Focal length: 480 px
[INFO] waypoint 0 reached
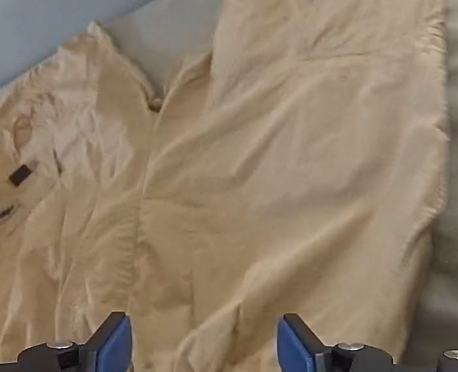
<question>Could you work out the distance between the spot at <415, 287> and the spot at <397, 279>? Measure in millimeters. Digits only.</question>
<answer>9</answer>
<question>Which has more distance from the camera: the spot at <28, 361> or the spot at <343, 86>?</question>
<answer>spot at <343, 86></answer>
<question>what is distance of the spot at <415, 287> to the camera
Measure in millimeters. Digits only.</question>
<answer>203</answer>
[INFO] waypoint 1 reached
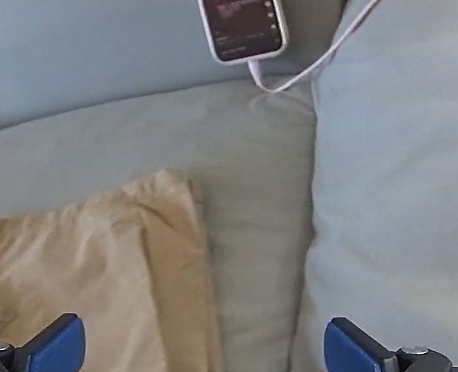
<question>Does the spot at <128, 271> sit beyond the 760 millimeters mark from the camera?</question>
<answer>No</answer>
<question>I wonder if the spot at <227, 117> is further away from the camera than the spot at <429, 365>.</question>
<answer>Yes</answer>
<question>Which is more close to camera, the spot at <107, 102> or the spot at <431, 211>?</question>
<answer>spot at <431, 211></answer>
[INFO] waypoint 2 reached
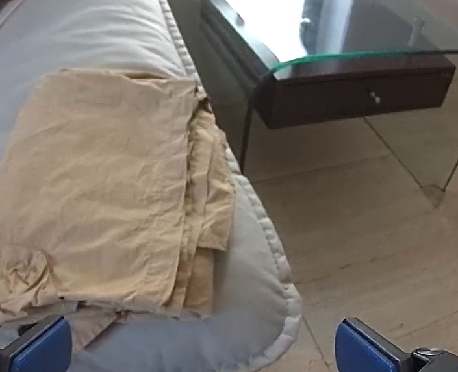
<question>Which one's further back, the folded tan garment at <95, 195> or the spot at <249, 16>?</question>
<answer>spot at <249, 16></answer>
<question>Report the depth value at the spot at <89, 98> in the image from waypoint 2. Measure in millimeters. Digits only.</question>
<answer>511</answer>
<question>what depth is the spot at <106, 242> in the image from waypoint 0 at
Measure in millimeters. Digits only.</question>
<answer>334</answer>
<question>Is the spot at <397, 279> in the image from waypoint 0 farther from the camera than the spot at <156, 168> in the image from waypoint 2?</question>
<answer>No</answer>
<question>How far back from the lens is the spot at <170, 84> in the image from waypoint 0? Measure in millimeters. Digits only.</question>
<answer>474</answer>
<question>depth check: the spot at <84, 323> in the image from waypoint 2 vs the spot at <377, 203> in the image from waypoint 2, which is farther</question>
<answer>spot at <377, 203> in the image from waypoint 2</answer>
